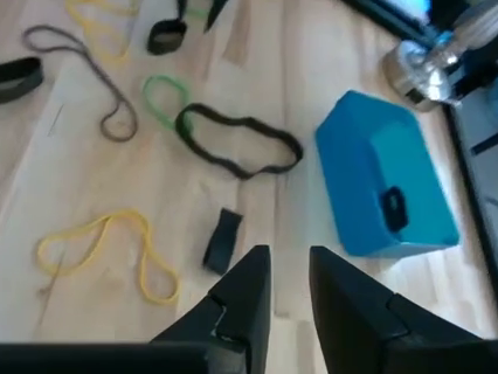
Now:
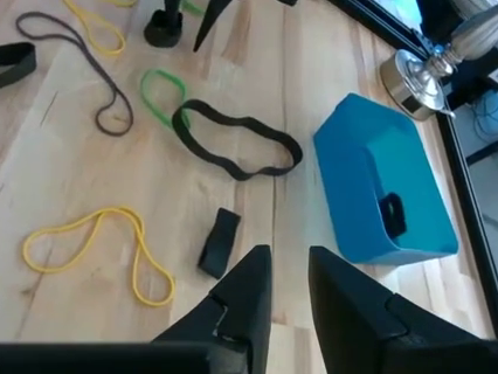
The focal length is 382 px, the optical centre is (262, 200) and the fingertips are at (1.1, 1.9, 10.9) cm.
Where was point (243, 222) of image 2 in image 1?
[245, 221]
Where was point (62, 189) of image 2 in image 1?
[72, 195]
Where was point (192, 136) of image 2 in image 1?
[194, 138]
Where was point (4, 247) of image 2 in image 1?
[20, 251]
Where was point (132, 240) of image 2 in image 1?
[139, 241]
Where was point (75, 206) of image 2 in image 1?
[84, 210]
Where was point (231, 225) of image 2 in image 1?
[233, 224]
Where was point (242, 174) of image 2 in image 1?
[244, 174]
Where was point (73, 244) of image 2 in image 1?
[83, 247]
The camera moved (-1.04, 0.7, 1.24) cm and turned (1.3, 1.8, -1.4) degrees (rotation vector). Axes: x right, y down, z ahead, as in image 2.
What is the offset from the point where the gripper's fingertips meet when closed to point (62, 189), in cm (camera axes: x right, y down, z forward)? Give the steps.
In image 1: (72, 195)
Lens distortion: small
Corrected for the turn = (72, 195) rotated by (-1.3, -1.8, 1.4) degrees = (57, 199)
Shift in y = 199 - 189 = 10 px
Pixels from centre = 199 - 200 = -1 px
Depth = (focal length * move down - pixels from centre * move ahead) / shift = (382 * 0.7 - (-1) * 1.24) / 10 = (267.4 - (-1.24)) / 10 = 268.64 / 10 = 26.9 cm
Right of the camera = (x - centre x) * depth / focal length = (62 - 262) * 26.9 / 382 = -14.1 cm
Down from the camera = (y - centre y) * depth / focal length = (189 - 200) * 26.9 / 382 = -0.8 cm
From the fingertips = (right, down, depth) - fingertips = (-14.1, -0.8, 26.9) - (1.1, 1.9, 10.9) = (-15.2, -2.7, 16.0) cm
If I closed now, would that point be between the fingertips? no
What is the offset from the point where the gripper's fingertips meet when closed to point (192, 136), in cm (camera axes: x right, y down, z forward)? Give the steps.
In image 1: (194, 138)
Lens distortion: small
Corrected for the turn = (194, 138) rotated by (-1.3, -1.8, 1.4) degrees = (183, 145)
Shift in x = 183 - 192 = -9 px, too small to triangulate
Depth by eye ~ 34.0 cm
Right of the camera = (x - centre x) * depth / focal length = (192 - 262) * 34.0 / 382 = -6.2 cm
Down from the camera = (y - centre y) * depth / focal length = (136 - 200) * 34.0 / 382 = -5.7 cm
From the fingertips = (right, down, depth) - fingertips = (-6.2, -5.7, 34.0) - (1.1, 1.9, 10.9) = (-7.3, -7.6, 23.1) cm
If I closed now, would that point be between the fingertips? no
